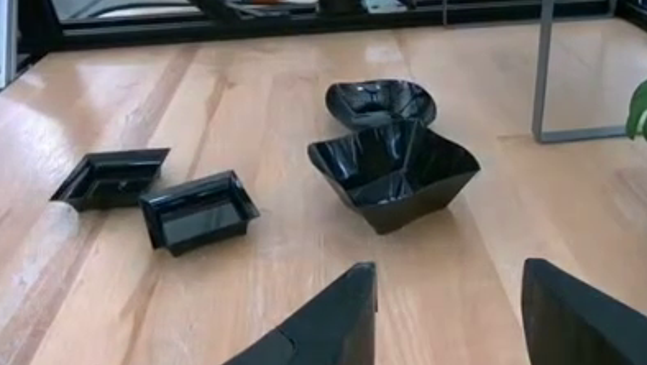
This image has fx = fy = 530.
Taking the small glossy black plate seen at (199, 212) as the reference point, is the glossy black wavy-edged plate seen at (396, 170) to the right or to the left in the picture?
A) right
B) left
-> A) right
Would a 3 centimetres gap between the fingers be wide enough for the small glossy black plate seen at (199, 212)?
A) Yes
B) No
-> B) No
